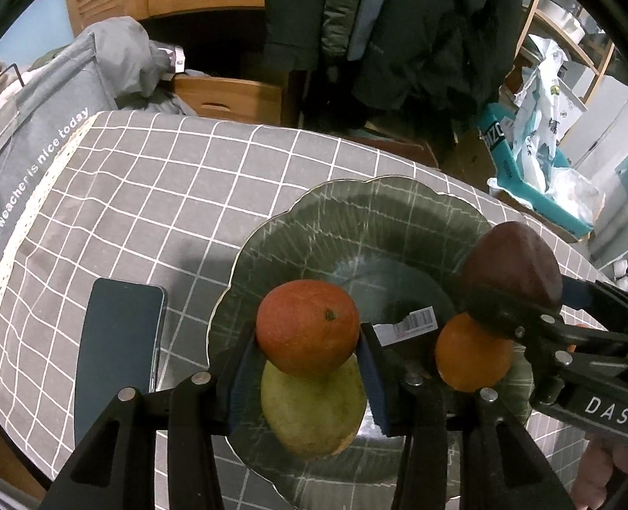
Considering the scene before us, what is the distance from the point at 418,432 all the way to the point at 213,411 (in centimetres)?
5.6

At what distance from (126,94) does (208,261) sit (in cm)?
52.1

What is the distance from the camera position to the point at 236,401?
0.07 meters

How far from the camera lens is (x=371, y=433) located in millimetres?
158

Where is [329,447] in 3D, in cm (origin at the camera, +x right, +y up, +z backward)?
(0.9, -9.7, -10.6)

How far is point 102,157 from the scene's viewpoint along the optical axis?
0.664 feet

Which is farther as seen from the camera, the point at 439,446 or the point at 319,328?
the point at 319,328

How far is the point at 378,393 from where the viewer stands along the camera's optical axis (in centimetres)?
7.2

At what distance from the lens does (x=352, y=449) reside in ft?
0.49

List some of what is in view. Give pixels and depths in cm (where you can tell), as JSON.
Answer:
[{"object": "white barcode sticker", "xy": [410, 325], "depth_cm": 19.2}, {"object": "grey checked cloth", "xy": [160, 188], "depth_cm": 20.8}, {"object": "dark phone", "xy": [117, 357], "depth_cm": 14.1}, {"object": "yellow-green pear", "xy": [312, 412], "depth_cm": 10.8}, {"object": "dark green glass plate", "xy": [350, 213]}, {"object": "reddish orange", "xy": [308, 327], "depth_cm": 9.0}]

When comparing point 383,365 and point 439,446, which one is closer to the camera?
point 439,446

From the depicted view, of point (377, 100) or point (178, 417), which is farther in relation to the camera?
point (377, 100)

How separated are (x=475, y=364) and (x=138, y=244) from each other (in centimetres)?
27.7

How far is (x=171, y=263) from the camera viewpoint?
0.19 metres

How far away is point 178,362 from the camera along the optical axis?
0.16 m

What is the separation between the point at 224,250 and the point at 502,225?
0.20m

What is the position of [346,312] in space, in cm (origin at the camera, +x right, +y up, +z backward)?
(1.3, -2.2, -9.8)

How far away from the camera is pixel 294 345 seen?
9.0 cm
